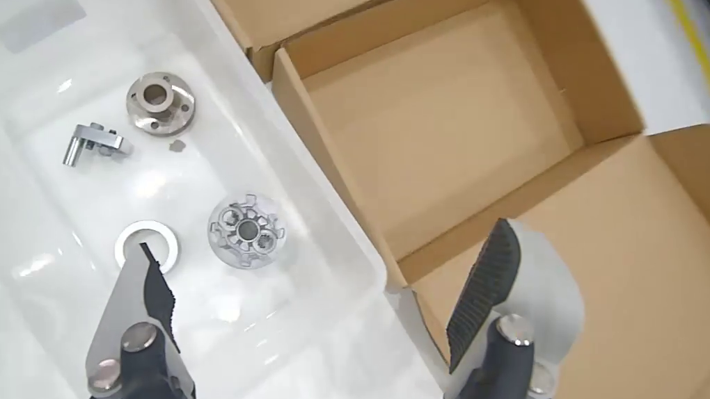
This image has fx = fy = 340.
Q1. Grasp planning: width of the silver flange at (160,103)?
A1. 5.7 centimetres

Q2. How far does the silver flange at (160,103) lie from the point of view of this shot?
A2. 29.5 centimetres

